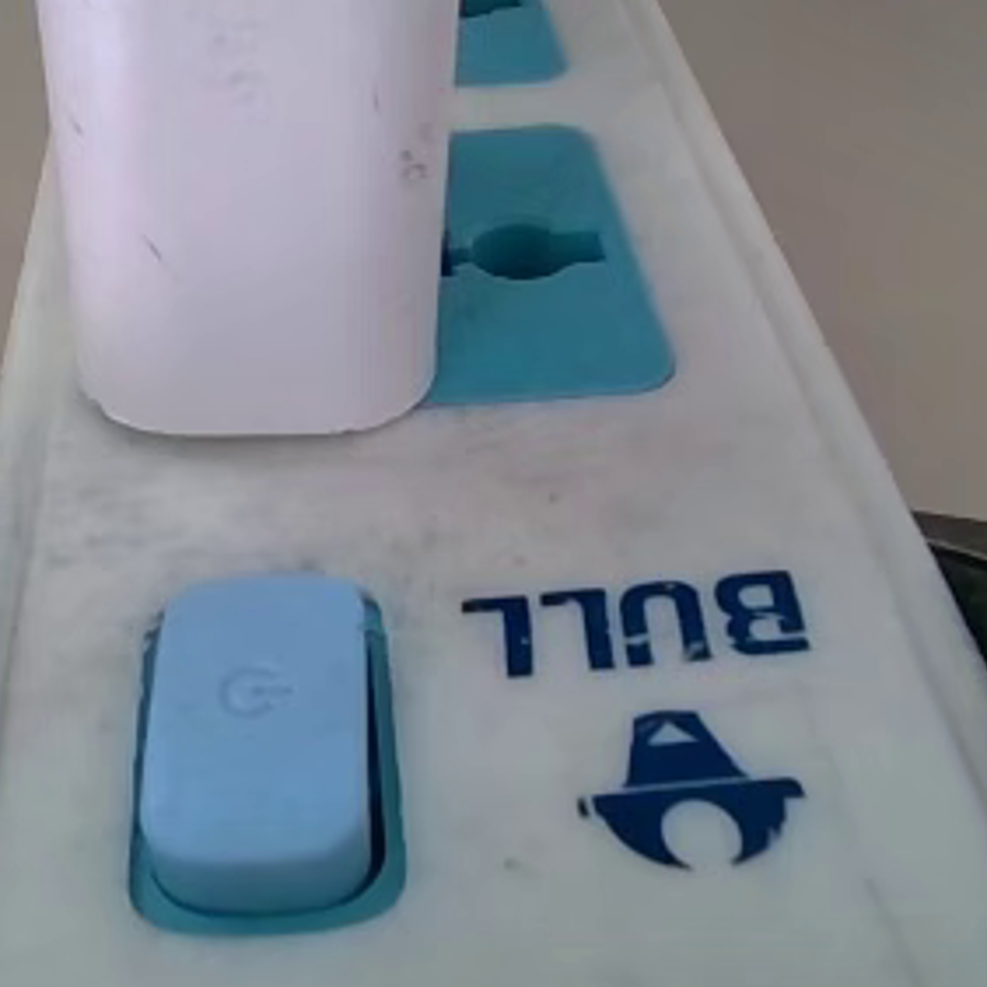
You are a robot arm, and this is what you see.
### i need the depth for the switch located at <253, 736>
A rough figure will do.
7 cm

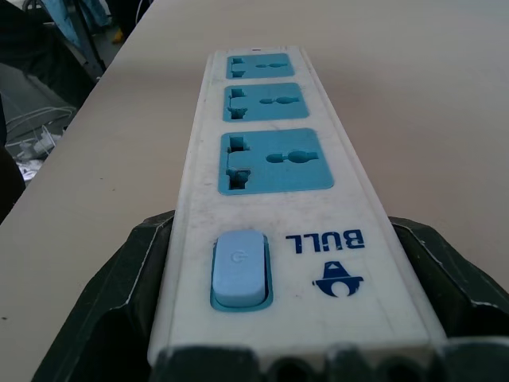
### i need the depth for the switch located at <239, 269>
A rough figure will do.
6 cm

